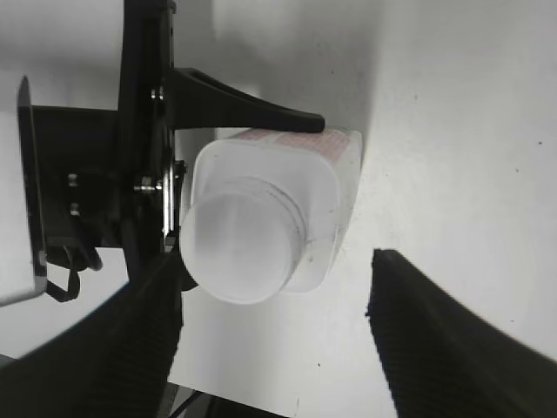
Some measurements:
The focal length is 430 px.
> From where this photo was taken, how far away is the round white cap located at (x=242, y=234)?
13.0 centimetres
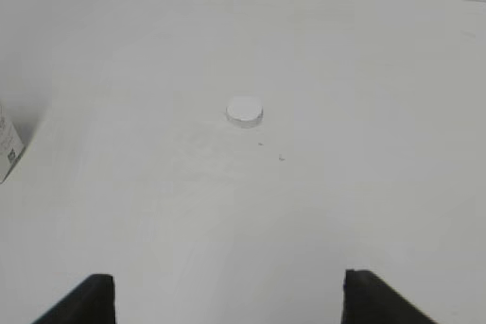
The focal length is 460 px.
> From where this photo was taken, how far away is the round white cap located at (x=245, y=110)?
50.2 centimetres
